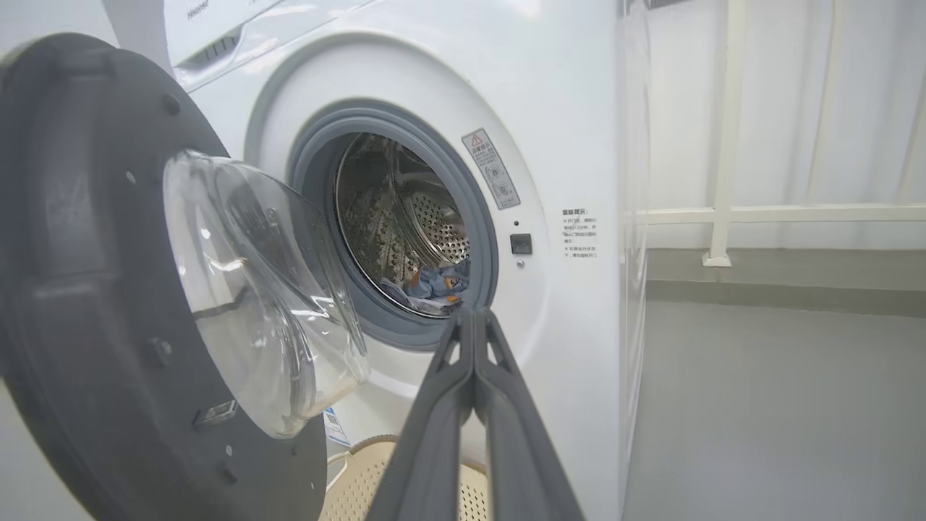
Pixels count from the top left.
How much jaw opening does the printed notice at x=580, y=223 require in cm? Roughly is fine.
3 centimeters
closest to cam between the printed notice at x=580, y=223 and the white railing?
The printed notice
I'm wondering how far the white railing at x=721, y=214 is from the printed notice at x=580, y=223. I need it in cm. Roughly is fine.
105 centimeters
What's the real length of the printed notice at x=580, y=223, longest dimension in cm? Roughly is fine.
5 centimeters
